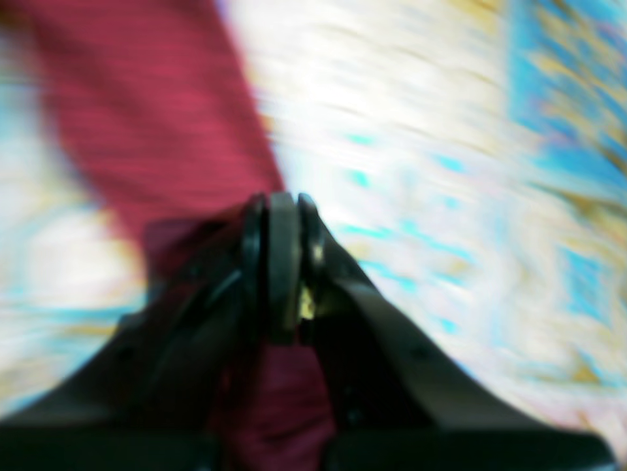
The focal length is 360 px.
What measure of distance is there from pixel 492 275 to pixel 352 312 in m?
0.094

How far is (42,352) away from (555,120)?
20.4cm

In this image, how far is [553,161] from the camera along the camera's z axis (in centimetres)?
15.5

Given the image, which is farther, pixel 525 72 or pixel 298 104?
pixel 525 72

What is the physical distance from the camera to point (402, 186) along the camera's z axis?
13.3 cm

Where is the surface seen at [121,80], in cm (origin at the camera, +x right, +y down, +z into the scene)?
(-5.7, -4.6, 10.0)

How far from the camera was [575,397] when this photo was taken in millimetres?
162

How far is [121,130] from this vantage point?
0.100 m

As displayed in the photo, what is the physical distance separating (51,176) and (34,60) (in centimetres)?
3.3

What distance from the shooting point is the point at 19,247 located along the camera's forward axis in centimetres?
9.2

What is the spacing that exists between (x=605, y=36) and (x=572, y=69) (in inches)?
0.98

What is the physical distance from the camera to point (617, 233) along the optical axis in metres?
0.168

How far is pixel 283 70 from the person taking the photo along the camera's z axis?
11.7cm

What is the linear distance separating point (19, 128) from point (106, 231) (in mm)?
37

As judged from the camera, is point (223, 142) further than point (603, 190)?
No

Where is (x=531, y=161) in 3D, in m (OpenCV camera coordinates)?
(0.087, -0.030, 0.151)

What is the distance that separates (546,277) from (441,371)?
120 mm

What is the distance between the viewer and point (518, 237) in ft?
0.493

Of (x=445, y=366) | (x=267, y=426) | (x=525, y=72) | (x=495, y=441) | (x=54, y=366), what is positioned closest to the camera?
(x=495, y=441)

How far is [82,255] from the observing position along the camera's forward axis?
0.098 metres

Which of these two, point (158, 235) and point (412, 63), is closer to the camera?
point (158, 235)

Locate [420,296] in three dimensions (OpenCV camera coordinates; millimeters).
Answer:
(39, 23, 137)

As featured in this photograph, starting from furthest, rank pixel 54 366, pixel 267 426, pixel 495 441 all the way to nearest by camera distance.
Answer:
pixel 267 426, pixel 54 366, pixel 495 441
